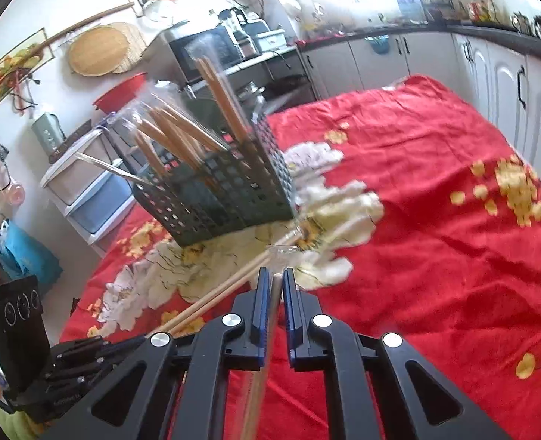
For this photo, is pixel (384, 246) or pixel (149, 241) closer to the camera?
=> Pixel (384, 246)
Which one is deeper in the image, pixel (460, 165) or pixel (104, 127)?
=> Pixel (104, 127)
Does pixel (95, 323) lie beyond 10 cm of the camera?
=> Yes
i need the depth for pixel (335, 211)
=> 22.1 cm
Camera distance of pixel (287, 198)?
=> 23.6 cm
